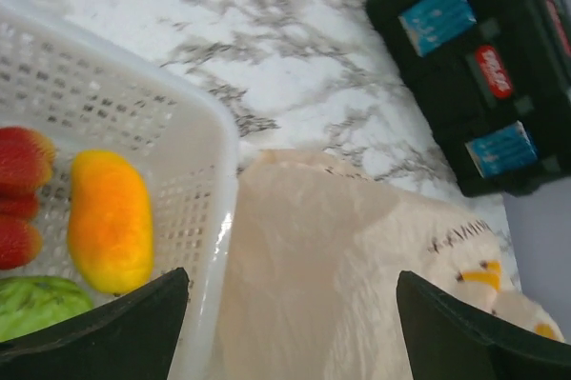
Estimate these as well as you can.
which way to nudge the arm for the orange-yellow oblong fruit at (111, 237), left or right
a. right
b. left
b
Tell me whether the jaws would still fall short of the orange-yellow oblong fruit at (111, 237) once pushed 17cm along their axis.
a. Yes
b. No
b
